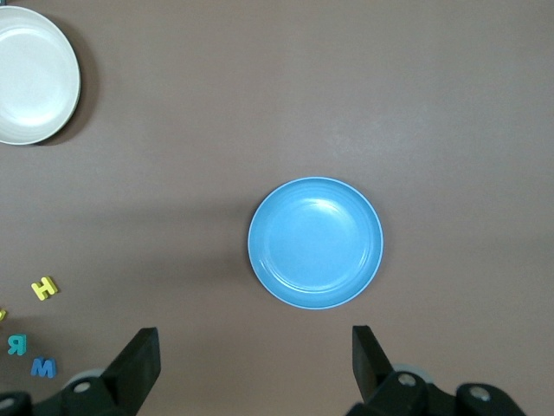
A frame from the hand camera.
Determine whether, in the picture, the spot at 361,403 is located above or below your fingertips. below
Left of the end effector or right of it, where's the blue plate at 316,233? right
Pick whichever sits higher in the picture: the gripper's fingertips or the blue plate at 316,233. the blue plate at 316,233
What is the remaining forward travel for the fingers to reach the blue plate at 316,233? 34.2 centimetres
